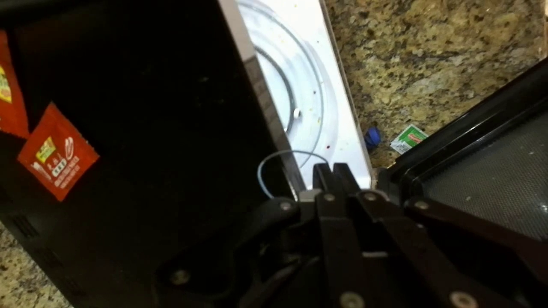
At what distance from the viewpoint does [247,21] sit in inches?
14.45

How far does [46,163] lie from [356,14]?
35.8 cm

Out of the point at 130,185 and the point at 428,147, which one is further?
the point at 428,147

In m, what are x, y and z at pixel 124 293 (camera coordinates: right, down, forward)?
(-0.144, 0.132, 0.299)

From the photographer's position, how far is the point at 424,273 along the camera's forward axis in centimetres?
8.0

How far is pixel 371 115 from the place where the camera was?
44.1 centimetres

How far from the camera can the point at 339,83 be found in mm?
378

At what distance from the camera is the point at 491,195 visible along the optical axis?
11.00 inches

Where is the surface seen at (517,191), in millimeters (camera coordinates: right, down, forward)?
(200, 31, 260)

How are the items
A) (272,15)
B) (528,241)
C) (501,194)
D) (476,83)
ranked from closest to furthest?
(528,241) → (501,194) → (272,15) → (476,83)

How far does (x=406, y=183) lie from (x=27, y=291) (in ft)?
1.600

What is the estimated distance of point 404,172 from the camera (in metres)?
0.395

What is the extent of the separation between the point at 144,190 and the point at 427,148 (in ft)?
1.092

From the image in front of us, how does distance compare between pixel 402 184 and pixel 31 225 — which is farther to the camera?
pixel 402 184

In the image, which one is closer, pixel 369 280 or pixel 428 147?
pixel 369 280

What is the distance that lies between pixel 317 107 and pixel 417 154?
0.142 metres

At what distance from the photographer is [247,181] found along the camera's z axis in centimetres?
18.5

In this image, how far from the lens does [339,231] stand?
99mm

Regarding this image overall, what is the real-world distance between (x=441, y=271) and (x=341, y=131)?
334 millimetres

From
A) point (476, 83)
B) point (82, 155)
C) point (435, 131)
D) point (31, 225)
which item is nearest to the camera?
point (82, 155)

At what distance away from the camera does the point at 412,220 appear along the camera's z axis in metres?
0.106

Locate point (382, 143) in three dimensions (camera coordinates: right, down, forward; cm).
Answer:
(15.4, -1.6, 45.3)

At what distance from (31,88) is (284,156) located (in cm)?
17.2
